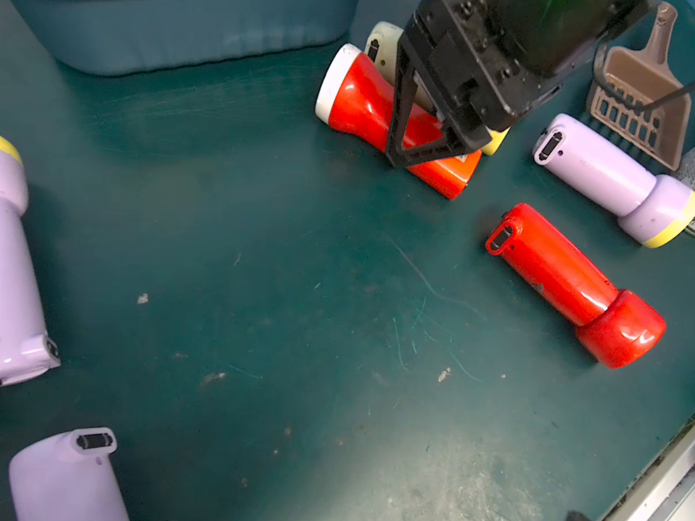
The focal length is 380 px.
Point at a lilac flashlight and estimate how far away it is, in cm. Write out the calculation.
Position in the image: (655, 205)
Opposite edges: (547, 127), (683, 229)
Apparent span = sqrt((683 - 547)^2 + (229 - 127)^2) = 170 px
Real span ≈ 11.6 cm
Depth = focal length * real span / apparent span = 380 * 11.6 / 170 = 25.9 cm
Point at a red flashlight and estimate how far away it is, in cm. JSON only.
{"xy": [618, 323], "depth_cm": 23.5}
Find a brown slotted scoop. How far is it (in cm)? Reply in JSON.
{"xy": [640, 77], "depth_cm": 33.5}
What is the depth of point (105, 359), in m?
0.20
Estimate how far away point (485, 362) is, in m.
0.25
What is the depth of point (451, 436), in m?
0.23
